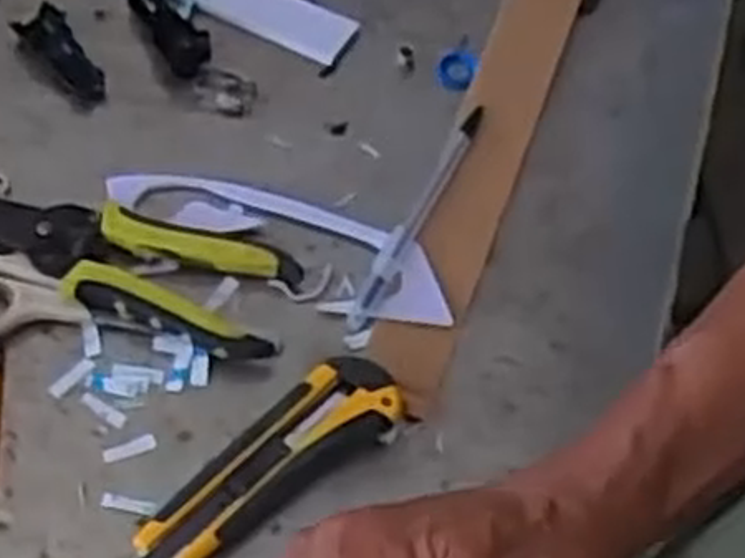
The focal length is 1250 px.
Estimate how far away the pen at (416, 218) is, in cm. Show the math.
Edges: (476, 105), (348, 342)
Physical span parallel to the image plane ≈ 13.3 cm
Apparent span = √((476 − 348)² + (342 − 105)²) = 269 px
Distance from the camera = focal length × physical span / apparent span = 1250 × 13.3 / 269 = 61.8 cm
